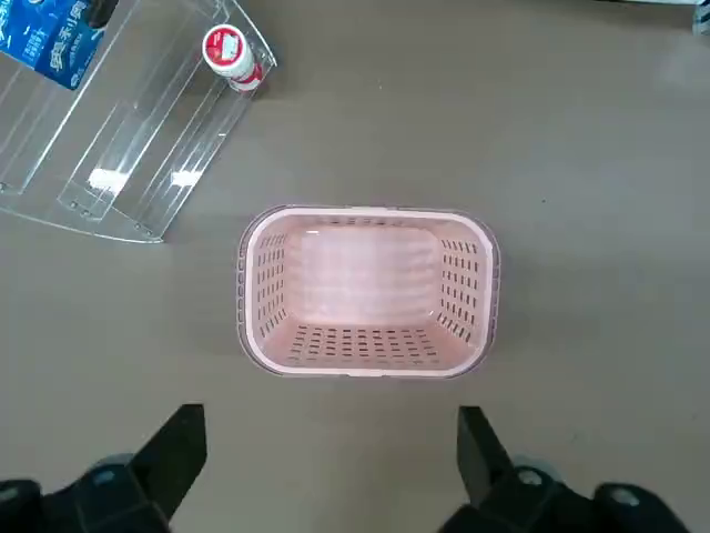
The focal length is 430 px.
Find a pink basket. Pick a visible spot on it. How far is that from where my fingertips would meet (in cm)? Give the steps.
Where the fingertips would meet: at (334, 412), depth ≈ 15.6 cm
Pink basket: at (366, 210), depth ≈ 49.1 cm
Forward = object depth - fingertip depth = 49.1 - 15.6 = 33.5 cm
Right of the fingertips ≈ 1.9 cm
Down from the fingertips ≈ -12.1 cm
Total distance = √(forward² + right² + down²) = √(33.5² + 1.9² + (-12.1)²) = 35.7 cm
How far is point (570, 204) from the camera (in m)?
0.666
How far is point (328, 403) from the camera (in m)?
0.690
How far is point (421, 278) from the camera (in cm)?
66.6
